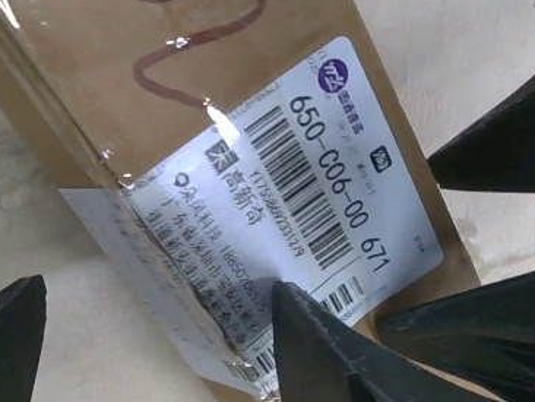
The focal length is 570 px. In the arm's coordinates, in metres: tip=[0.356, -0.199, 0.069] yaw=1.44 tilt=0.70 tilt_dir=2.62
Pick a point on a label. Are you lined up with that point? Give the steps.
Label: pixel (297, 190)
Where the gripper would land, going straight down: (156, 293)
Offset right in the image ~ 0.033 m
Offset up in the image ~ 0.027 m
Image right, in the arm's axes = (cos(yaw), sin(yaw)) = (cos(1.44), sin(1.44)) = (0.130, 0.991)
Image up, in the arm's axes = (-sin(yaw), cos(yaw)) = (-0.991, 0.130)
Move = offset right * image right + offset up * image up = 0.033 * (0.130, 0.991) + 0.027 * (-0.991, 0.130) = (-0.022, 0.036) m
Target = tip + move = (0.356, -0.199) + (-0.022, 0.036) = (0.334, -0.163) m
Length of the move = sqrt((-0.022)**2 + 0.036**2) = 0.042 m
Lined up (within 0.02 m)? 0.042 >= 0.02, so no
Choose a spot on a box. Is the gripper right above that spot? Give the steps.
Box: pixel (146, 3)
Where the gripper would land, going straight down: (156, 293)
Offset right in the image ~ -0.006 m
Offset up in the image ~ 0.070 m
Image right, in the arm's axes = (cos(yaw), sin(yaw)) = (cos(1.44), sin(1.44)) = (0.130, 0.991)
Image up, in the arm's axes = (-sin(yaw), cos(yaw)) = (-0.991, 0.130)
Move = offset right * image right + offset up * image up = -0.006 * (0.130, 0.991) + 0.070 * (-0.991, 0.130) = (-0.070, 0.003) m
Target = tip + move = (0.356, -0.199) + (-0.070, 0.003) = (0.286, -0.196) m
Length of the move = sqrt((-0.070)**2 + 0.003**2) = 0.070 m
Lined up (within 0.02 m)? 0.070 >= 0.02, so no
